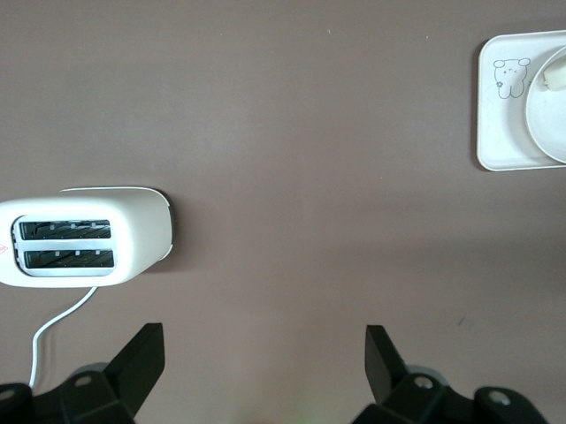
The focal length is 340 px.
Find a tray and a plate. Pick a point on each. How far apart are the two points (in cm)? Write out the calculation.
Tray: pixel (511, 57), depth ≈ 56.5 cm
Plate: pixel (545, 109), depth ≈ 57.7 cm
Difference in the image plane ≈ 10.6 cm
Depth difference = 57.7 - 56.5 = 1.2 cm
Distance = √(difference in the image plane² + depth difference²) = √(10.6² + 1.2²) = 10.7 cm
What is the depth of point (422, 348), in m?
0.65
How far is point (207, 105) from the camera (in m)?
0.59
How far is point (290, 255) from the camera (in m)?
0.63
